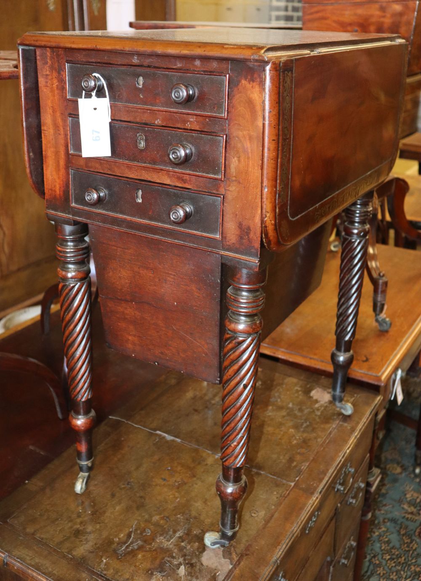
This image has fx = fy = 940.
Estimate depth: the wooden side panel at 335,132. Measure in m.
Depth: 1.34 metres.
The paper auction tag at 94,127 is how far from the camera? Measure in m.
That's 1.31 metres.
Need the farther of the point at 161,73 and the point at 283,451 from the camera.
Looks like the point at 283,451.
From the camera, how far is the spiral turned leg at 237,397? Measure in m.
The camera is 1.34 metres from the spiral turned leg at 237,397.
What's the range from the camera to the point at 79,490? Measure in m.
Approximately 1.56 metres.
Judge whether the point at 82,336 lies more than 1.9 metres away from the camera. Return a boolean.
False
